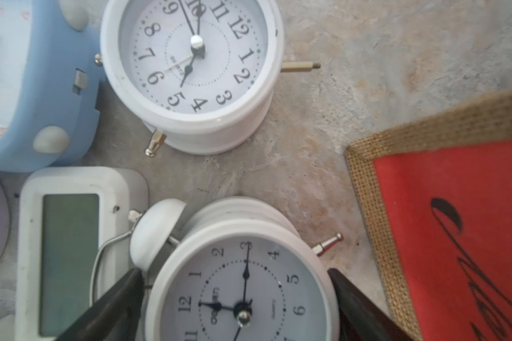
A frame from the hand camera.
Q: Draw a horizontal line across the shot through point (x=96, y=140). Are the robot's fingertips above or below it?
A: below
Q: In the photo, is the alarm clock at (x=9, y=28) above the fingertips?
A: yes
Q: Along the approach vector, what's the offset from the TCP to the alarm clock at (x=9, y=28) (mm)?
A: 59 mm
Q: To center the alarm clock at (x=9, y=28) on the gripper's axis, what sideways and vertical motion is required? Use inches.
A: left by 4.5 in, then up by 3.7 in
